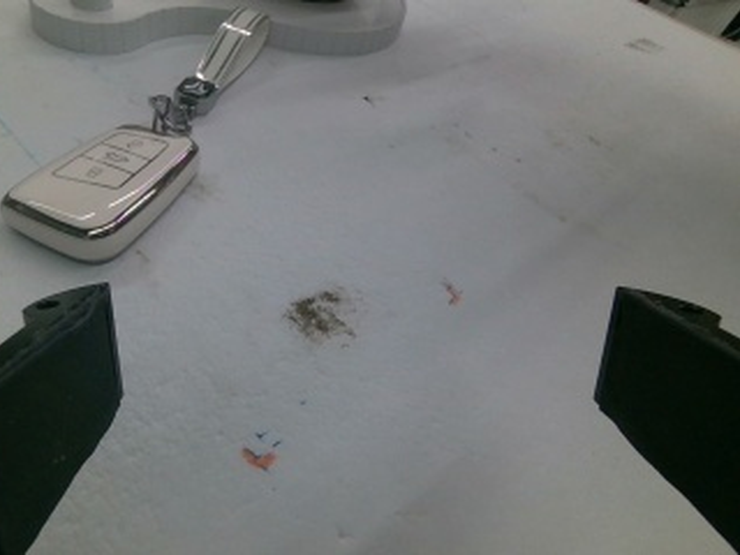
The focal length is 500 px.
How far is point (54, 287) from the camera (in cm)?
15.9
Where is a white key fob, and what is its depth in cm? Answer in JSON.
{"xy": [102, 190], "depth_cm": 16.8}
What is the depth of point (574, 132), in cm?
31.2
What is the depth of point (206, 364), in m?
0.153
